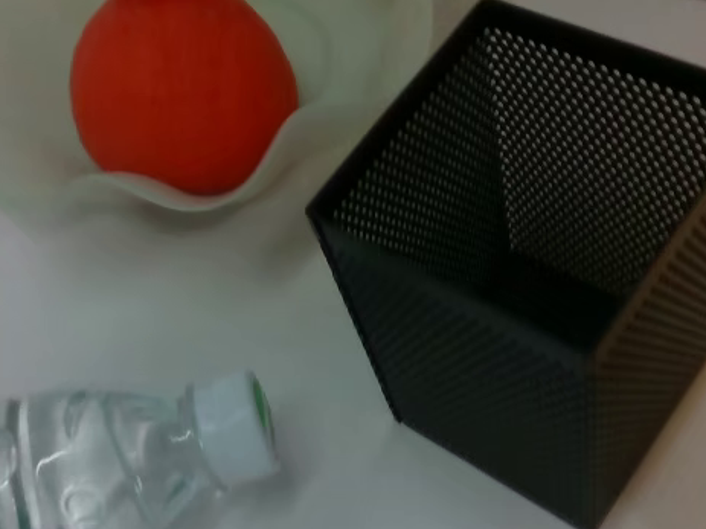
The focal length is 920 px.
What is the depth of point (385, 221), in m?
0.240
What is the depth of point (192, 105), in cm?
30.2
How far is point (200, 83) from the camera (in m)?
0.300
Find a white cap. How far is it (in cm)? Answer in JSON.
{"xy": [232, 413], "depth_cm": 26.8}
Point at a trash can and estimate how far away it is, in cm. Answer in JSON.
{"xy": [531, 227], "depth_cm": 29.2}
